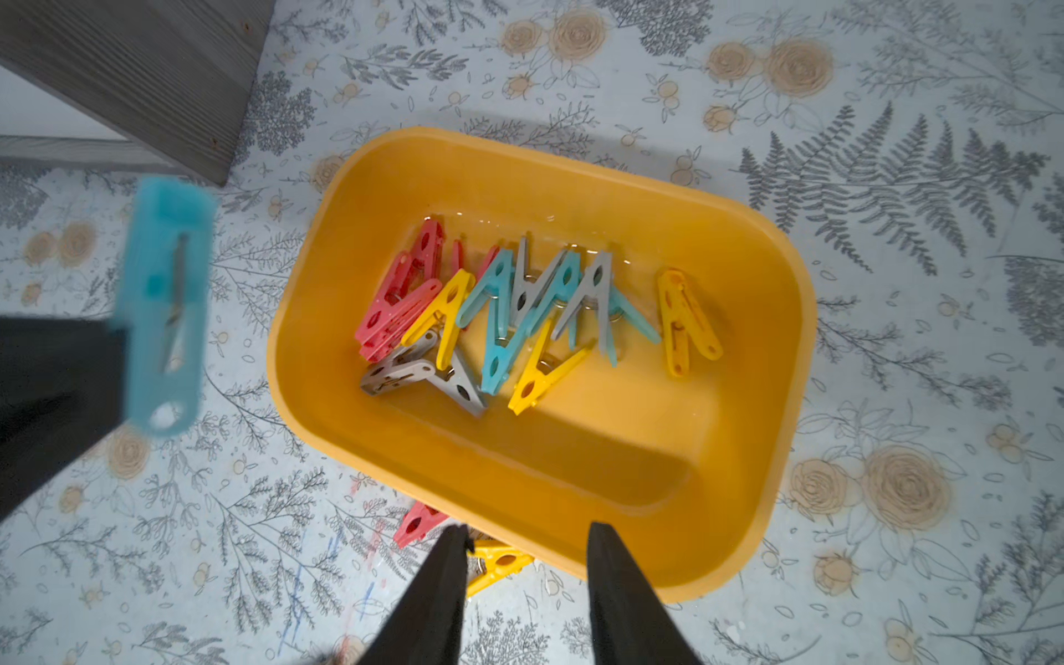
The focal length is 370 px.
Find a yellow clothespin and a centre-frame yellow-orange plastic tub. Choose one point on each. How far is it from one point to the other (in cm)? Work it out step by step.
Yellow clothespin: pixel (685, 322), depth: about 20.4 cm
Centre-frame yellow-orange plastic tub: pixel (651, 453), depth: about 21.5 cm
Difference in the image plane: about 7.2 cm
Depth difference = 21.5 - 20.4 = 1.1 cm
Straight-line distance = sqrt(difference in the image plane^2 + depth difference^2) = sqrt(7.2^2 + 1.1^2) = 7.3 cm
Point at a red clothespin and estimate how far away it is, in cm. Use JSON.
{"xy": [423, 518], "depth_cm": 22.0}
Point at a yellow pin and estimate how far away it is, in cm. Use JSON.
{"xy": [504, 559], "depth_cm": 21.3}
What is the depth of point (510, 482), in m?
0.21
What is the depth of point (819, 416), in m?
0.21
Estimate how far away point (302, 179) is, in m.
0.29
